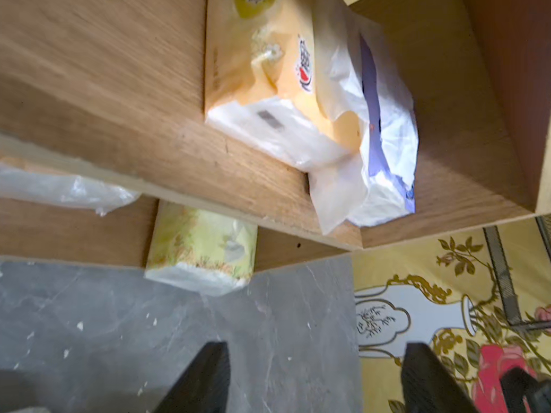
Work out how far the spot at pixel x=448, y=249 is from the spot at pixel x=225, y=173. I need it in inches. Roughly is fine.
26 in.
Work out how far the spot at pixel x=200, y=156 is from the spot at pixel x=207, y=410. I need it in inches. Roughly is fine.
4 in.
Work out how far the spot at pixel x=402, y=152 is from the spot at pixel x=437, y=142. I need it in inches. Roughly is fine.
4 in.
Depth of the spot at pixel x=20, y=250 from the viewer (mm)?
247 mm.
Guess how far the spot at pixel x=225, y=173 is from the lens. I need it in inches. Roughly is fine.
7 in.
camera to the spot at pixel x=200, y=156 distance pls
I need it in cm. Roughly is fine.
17 cm.
